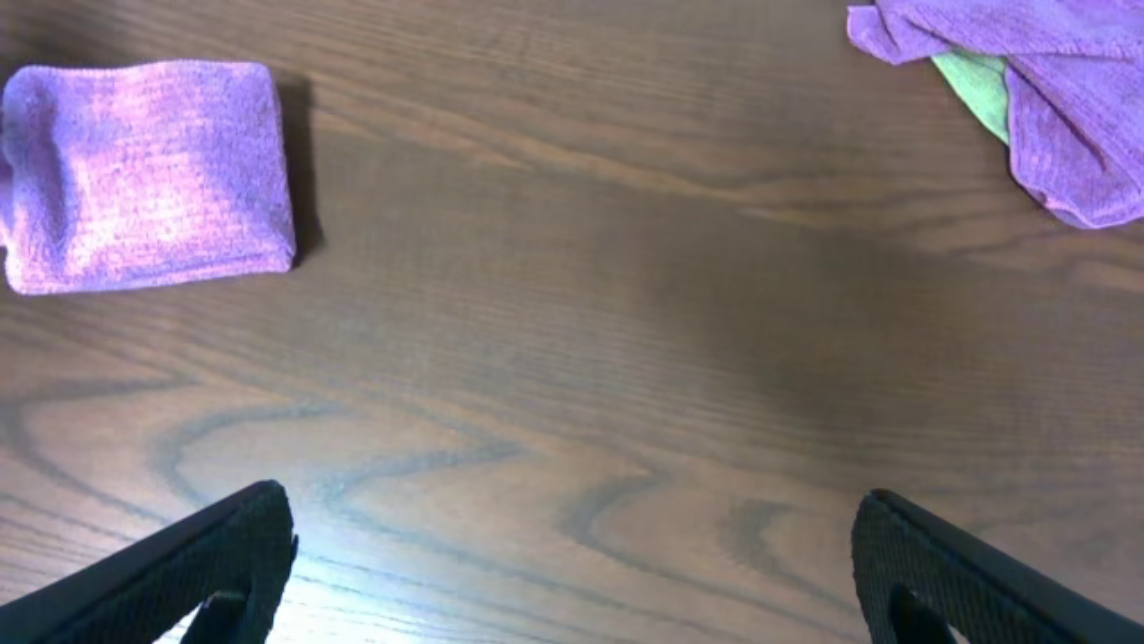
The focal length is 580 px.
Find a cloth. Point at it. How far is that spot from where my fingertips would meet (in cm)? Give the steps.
Where the fingertips would meet: pixel (565, 532), depth ~ 9.5 cm
Cloth: pixel (145, 194), depth ~ 31.7 cm
Ahead = object depth - fingertip depth = 31.7 - 9.5 = 22.2 cm
Right of the fingertips ~ -23.2 cm
Down from the fingertips ~ -10.4 cm
Total distance = sqrt(ahead**2 + right**2 + down**2) = sqrt(22.2**2 + (-23.2)**2 + (-10.4)**2) = 33.8 cm
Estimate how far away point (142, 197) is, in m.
0.32
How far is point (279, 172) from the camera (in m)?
0.35
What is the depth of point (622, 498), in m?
0.33
